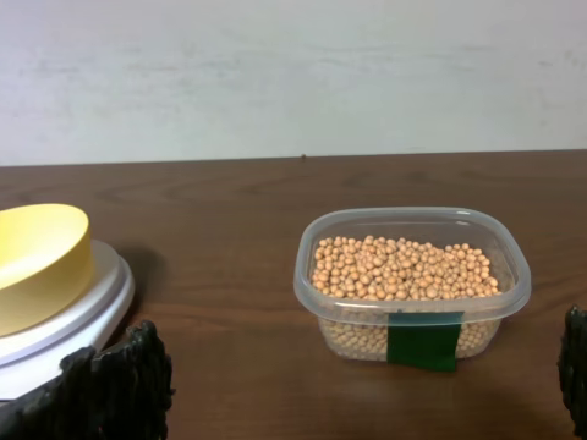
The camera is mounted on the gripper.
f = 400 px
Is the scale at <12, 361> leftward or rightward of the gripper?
left
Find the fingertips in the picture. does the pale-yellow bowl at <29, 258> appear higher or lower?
higher
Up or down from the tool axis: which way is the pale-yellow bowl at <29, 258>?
down
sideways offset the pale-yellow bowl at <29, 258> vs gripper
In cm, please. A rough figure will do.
left: 27 centimetres
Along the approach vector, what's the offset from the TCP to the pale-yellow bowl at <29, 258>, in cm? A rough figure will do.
approx. 21 centimetres
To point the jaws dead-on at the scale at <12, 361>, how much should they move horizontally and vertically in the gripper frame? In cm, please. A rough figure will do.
left: 24 centimetres, down: 13 centimetres
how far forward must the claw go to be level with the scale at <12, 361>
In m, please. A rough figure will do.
approx. 0.13 metres
